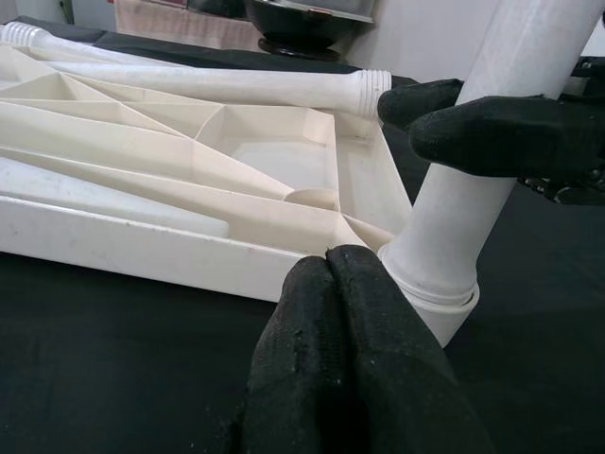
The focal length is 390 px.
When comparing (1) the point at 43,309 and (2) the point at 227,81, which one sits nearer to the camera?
(1) the point at 43,309

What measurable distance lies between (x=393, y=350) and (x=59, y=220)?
0.184m

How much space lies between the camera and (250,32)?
115.4 centimetres

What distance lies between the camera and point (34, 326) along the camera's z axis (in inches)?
7.06

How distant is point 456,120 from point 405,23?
892 mm

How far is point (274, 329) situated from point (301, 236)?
143mm

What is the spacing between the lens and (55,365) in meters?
0.167

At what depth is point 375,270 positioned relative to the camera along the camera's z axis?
7.9cm

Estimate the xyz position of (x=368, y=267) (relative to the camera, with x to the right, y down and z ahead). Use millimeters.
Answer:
(12, 8, 80)

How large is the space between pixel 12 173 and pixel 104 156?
5.7 cm

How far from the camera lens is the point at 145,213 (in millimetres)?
191

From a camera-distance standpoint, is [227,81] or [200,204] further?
[227,81]

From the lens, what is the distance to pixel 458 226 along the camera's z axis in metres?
0.180

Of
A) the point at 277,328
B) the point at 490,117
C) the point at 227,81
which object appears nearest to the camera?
the point at 277,328

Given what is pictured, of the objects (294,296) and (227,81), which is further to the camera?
(227,81)

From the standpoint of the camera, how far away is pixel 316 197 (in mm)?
218

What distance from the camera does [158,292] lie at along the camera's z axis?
0.681 feet

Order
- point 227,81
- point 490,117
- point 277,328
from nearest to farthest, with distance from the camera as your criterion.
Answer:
point 277,328
point 490,117
point 227,81

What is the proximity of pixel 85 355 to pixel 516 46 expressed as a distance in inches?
8.69

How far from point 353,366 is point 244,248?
132 millimetres

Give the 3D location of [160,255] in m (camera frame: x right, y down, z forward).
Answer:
(-0.076, 0.014, 0.194)

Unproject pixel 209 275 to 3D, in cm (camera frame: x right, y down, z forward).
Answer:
(-5.1, 2.5, 19.8)

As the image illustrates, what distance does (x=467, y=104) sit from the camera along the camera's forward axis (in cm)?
12.5
